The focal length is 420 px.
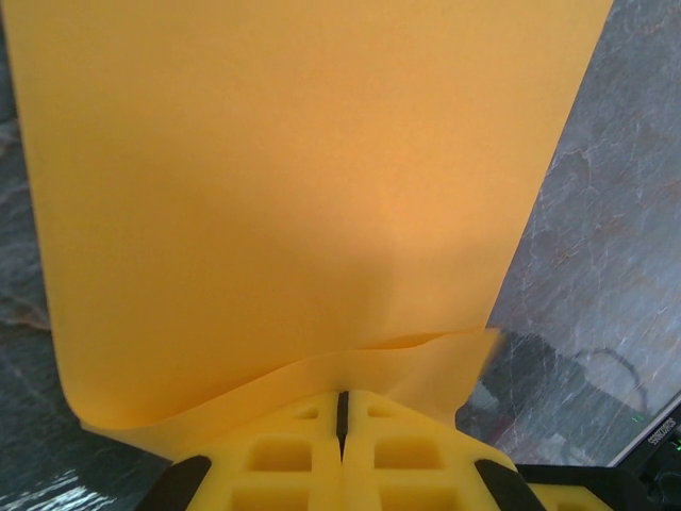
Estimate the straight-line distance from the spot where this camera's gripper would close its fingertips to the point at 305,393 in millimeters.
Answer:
13

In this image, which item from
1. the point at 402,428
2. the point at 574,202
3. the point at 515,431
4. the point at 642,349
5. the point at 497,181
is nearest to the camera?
the point at 402,428

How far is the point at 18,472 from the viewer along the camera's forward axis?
2.32 inches

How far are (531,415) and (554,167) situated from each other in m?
0.110

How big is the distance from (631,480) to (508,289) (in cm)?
5.7

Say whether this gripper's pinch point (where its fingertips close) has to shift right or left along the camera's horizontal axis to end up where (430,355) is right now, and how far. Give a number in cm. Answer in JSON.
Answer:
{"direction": "right", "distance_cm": 2.3}

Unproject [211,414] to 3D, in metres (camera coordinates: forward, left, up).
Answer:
(0.074, 0.022, -0.028)

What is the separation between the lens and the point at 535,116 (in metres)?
0.094

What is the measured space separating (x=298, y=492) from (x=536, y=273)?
0.097 meters

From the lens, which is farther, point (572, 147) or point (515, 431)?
point (515, 431)

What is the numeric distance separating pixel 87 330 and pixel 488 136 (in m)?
0.081

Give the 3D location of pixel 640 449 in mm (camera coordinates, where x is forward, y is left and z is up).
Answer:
(343, -252, -160)

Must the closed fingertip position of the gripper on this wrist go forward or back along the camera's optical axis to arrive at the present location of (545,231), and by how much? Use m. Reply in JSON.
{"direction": "forward", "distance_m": 0.024}

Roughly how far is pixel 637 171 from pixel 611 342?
91 millimetres

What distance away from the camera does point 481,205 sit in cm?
9.5

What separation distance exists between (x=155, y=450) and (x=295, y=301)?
0.034 metres

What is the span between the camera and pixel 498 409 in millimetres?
147

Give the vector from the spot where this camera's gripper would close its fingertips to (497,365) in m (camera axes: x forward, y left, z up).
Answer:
(0.039, -0.050, 0.000)

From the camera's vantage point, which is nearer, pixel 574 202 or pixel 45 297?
pixel 45 297

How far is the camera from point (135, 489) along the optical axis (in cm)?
7.2

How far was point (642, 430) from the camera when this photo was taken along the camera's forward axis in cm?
32.5

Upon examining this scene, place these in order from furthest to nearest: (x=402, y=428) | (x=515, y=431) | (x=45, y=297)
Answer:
(x=515, y=431), (x=402, y=428), (x=45, y=297)

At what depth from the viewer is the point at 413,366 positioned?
4.04 inches

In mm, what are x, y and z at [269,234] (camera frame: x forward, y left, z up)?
(67, 10, 3)

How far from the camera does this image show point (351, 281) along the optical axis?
0.081 meters

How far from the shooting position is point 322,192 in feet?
0.228

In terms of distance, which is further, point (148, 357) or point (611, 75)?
point (611, 75)
